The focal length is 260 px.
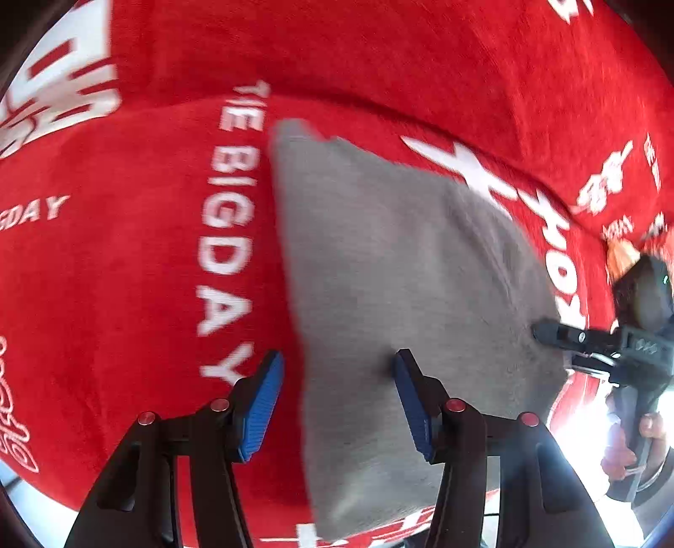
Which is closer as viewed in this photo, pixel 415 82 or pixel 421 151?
pixel 415 82

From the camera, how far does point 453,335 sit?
131 millimetres

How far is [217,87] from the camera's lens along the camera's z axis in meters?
0.164

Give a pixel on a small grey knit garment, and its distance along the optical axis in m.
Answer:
[400, 295], 0.129 m

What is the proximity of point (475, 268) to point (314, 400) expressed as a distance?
0.396 feet

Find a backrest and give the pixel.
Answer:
[379,55]

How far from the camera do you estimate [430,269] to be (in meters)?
0.139

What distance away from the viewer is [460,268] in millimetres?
145

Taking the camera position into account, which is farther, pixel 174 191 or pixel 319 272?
pixel 174 191

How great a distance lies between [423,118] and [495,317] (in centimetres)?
19.4

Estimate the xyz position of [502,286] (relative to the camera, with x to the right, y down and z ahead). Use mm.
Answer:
(108, 0, 148)

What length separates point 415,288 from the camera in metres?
0.134

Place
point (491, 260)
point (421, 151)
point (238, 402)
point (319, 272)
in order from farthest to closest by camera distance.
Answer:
point (421, 151) > point (491, 260) > point (319, 272) > point (238, 402)

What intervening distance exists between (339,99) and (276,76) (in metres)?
0.062

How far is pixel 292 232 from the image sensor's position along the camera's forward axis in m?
0.120

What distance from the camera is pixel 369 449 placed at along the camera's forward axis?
9.8 cm

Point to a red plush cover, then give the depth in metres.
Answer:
(127,274), 0.138 metres

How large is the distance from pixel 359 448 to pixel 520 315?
0.442 ft

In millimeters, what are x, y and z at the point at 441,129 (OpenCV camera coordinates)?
(106, -163, 219)

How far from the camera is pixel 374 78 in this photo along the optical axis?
16.0cm
